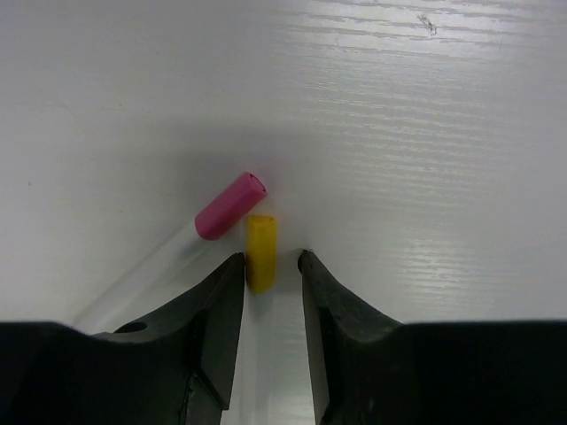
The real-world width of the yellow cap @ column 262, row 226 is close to 1.2 cm.
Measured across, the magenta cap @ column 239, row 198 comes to 1.3 cm.
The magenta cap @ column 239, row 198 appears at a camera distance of 13.6 cm.
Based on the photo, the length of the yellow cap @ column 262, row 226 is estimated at 3.3 cm.
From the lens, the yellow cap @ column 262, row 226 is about 13.8 cm away.
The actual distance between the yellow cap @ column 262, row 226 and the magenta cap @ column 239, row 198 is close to 1.4 cm.
